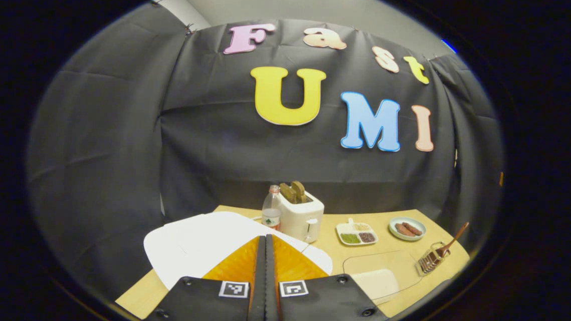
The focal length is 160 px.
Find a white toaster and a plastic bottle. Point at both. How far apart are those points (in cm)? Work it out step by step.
White toaster: at (301, 215), depth ≈ 47.7 cm
Plastic bottle: at (272, 204), depth ≈ 52.2 cm
Gap across the image ≈ 9.7 cm
Depth gap = 52.2 - 47.7 = 4.5 cm
Straight-line distance = sqrt(gap across the image^2 + depth gap^2) = sqrt(9.7^2 + 4.5^2) = 10.7 cm
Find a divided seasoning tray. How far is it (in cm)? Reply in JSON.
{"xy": [357, 234], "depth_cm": 51.6}
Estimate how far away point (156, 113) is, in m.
0.71
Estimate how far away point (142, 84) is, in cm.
54.3
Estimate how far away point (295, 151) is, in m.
0.72
